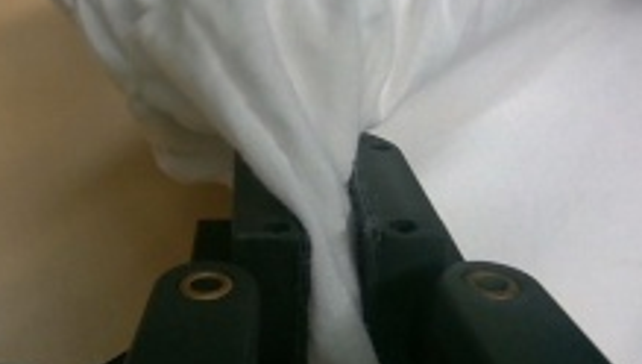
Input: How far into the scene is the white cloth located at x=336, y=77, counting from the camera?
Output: It's roughly 9.9 centimeters from the lens.
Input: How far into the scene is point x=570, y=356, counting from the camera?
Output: It's roughly 6.3 centimeters from the lens.
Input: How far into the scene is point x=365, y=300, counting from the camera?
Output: It's roughly 8.2 centimeters from the lens.
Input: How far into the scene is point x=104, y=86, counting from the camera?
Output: It's roughly 19.2 centimeters from the lens.
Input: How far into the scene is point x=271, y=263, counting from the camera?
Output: It's roughly 8.0 centimeters from the lens.
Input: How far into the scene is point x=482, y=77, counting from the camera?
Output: It's roughly 15.1 centimeters from the lens.
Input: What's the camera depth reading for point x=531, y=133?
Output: 16.5 centimeters.
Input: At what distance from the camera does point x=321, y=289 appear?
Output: Around 8.4 centimeters.
